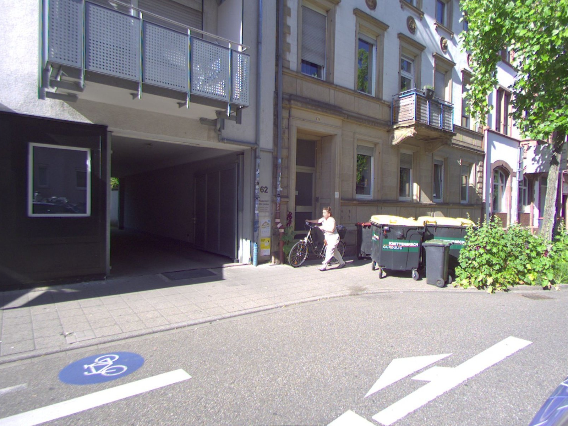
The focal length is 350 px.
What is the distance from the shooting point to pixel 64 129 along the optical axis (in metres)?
6.23

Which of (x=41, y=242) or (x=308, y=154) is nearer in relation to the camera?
(x=41, y=242)

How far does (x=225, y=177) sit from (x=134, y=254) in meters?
3.28

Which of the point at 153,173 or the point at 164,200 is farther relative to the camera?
the point at 153,173

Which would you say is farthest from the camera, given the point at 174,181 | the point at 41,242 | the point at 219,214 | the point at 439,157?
the point at 439,157

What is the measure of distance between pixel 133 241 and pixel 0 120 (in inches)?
308

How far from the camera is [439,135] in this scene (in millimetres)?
12797

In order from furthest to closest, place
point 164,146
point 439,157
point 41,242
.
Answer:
1. point 439,157
2. point 164,146
3. point 41,242

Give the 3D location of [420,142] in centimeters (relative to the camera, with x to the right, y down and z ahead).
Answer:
(503, -249, 1292)

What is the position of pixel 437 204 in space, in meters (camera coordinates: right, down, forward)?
(6.02, -0.31, 13.74)

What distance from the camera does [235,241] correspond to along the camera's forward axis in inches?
351

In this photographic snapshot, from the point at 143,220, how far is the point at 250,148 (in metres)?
9.55

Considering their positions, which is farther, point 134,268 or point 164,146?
point 164,146

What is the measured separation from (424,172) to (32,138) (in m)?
11.9

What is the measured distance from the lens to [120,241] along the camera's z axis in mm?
12907

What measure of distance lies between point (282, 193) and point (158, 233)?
757 centimetres

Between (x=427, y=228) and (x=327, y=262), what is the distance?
96.6 inches

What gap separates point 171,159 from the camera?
13.0 meters

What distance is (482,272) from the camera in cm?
709

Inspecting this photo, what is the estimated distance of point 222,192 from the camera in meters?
9.61

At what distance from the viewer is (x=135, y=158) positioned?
1347 centimetres

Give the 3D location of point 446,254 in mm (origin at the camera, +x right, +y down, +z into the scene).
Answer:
(3385, 833, 7319)

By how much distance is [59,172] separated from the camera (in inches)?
248
